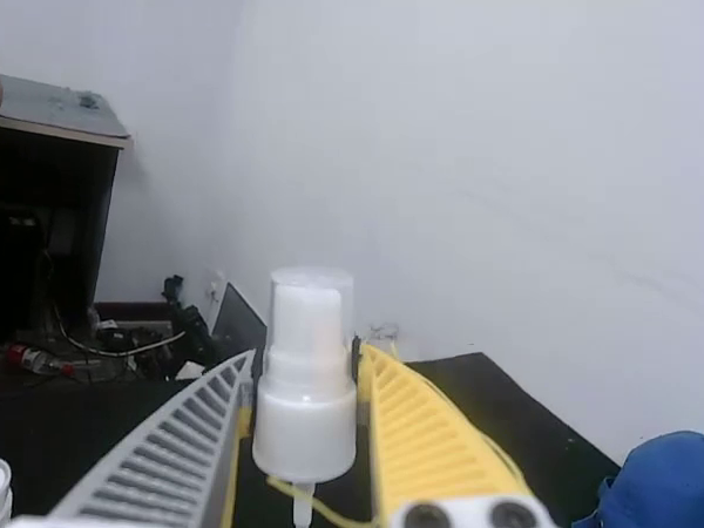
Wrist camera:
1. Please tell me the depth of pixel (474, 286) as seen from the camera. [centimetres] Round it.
It's 86 centimetres away.
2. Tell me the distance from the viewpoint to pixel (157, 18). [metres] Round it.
1.58 metres from the camera.
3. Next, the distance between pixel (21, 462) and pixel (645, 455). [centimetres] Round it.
~58 centimetres
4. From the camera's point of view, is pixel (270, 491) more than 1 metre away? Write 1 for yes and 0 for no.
0
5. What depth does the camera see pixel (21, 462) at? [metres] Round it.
That's 0.41 metres.
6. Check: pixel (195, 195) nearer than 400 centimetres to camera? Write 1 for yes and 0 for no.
1
